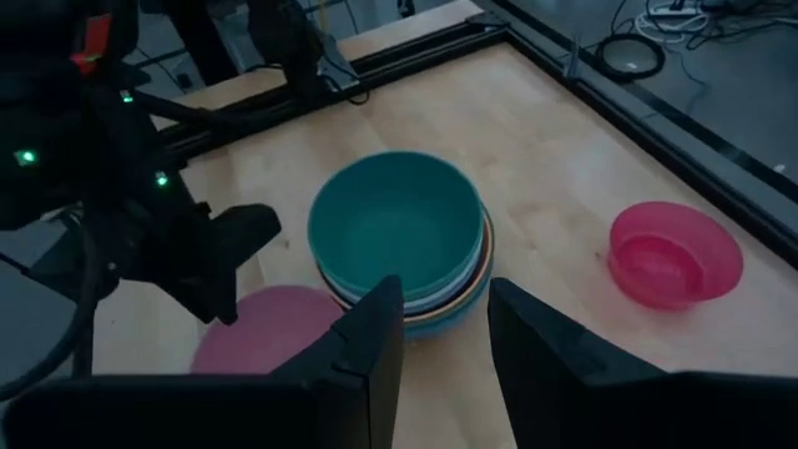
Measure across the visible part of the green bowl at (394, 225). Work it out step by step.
Actual size ≈ 14.5 cm
Edges: (310, 215), (480, 233)
Apparent size = √((480 − 310)² + (233 − 215)²) = 171 px
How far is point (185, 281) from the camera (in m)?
0.319
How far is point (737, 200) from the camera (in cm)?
46.0
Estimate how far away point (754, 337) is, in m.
0.383
